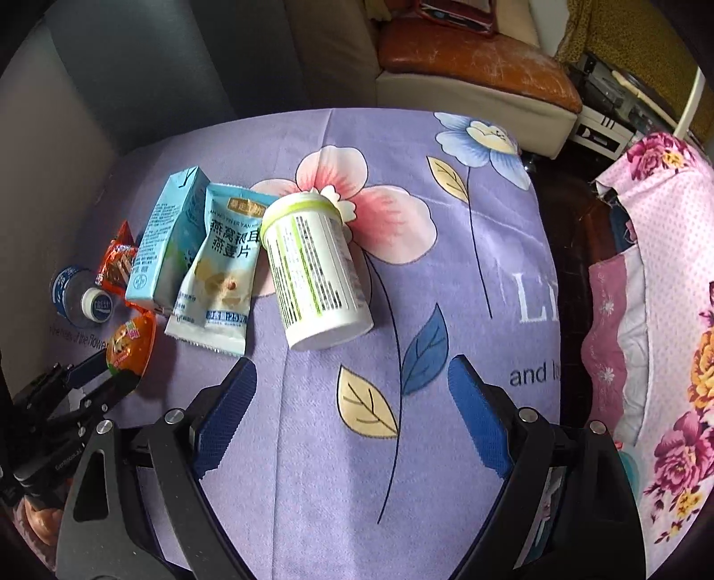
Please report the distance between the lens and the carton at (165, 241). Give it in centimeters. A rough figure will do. about 16 centimeters
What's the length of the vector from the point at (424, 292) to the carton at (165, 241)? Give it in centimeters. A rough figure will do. about 19 centimeters
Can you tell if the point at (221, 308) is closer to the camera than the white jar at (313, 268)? no
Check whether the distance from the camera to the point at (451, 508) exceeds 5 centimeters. yes
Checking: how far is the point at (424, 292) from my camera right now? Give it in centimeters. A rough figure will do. about 18 centimeters
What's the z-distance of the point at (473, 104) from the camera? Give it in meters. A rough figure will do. about 0.61 meters
